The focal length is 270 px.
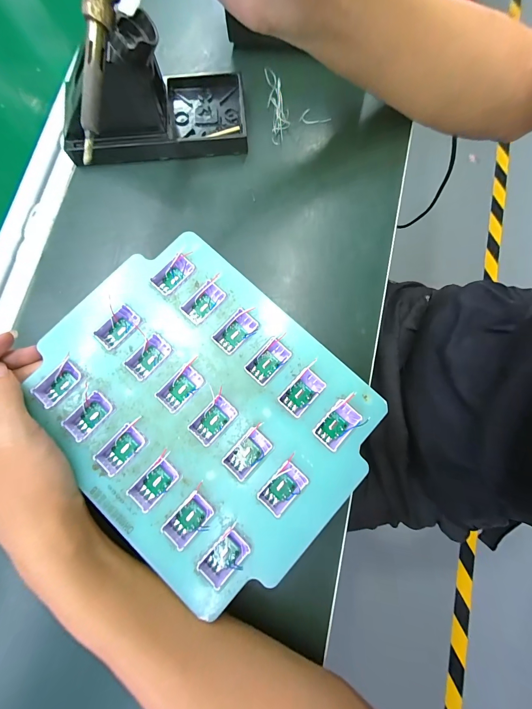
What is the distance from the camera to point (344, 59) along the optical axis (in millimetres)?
199

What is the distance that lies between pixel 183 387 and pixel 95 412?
64 millimetres

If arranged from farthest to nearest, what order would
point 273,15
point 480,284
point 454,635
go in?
point 454,635 → point 480,284 → point 273,15

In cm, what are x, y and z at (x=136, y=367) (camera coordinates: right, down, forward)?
(-9.5, 0.9, 20.1)

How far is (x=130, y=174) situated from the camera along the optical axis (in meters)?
0.255

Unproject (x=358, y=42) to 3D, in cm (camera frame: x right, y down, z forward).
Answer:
(6.4, -21.4, 18.8)

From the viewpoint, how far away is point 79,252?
240 millimetres

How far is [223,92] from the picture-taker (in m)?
0.258

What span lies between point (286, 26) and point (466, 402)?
37.5 cm

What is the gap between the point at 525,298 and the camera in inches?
13.49

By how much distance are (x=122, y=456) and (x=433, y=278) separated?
30.38 inches

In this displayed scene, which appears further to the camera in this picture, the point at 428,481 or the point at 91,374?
the point at 428,481

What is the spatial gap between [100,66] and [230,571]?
28.2cm

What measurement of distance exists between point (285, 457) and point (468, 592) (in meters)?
1.121

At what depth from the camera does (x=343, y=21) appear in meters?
0.177

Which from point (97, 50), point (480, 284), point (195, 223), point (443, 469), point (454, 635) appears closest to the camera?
point (97, 50)

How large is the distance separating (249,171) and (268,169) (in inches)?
0.69

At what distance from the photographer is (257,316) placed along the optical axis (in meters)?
0.200

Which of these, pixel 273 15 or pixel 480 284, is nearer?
pixel 273 15

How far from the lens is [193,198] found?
0.254 meters

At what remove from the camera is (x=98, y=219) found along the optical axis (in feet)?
0.813

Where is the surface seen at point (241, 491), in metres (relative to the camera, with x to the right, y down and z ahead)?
(-0.016, 0.090, 0.179)

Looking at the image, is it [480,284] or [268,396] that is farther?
[480,284]
